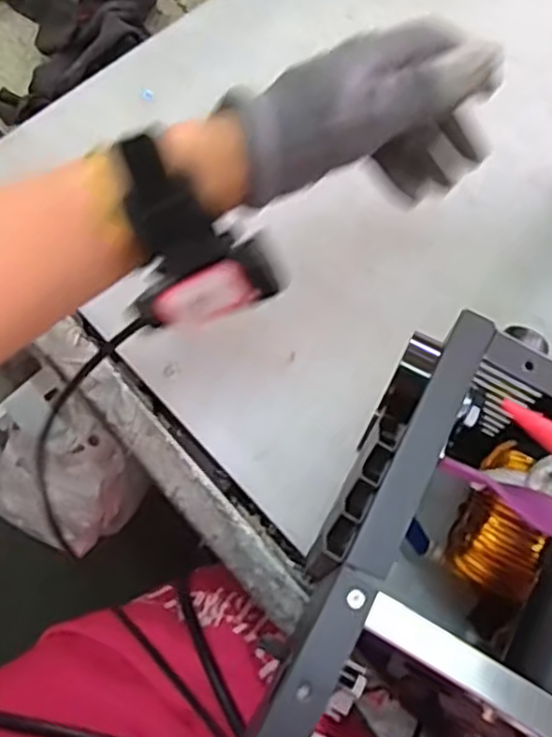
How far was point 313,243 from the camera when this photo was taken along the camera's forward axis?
46.7cm

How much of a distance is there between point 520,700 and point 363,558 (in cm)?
11.0

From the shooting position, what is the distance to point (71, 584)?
111.4 centimetres

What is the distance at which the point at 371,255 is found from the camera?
0.464m

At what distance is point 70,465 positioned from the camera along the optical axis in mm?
653

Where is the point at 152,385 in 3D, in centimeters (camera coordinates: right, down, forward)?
(-7.1, 0.6, 44.9)

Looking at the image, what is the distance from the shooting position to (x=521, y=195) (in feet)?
1.543

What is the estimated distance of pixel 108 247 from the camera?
0.313 m

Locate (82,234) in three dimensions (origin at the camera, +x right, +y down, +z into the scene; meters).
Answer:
(-0.079, -0.058, 0.305)

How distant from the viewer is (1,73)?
61.0 cm

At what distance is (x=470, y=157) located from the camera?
0.362 metres

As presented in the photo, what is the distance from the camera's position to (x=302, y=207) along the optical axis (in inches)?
18.58

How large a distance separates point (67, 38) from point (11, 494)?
36.4cm

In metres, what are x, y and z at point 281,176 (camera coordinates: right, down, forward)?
(0.003, -0.085, 0.308)
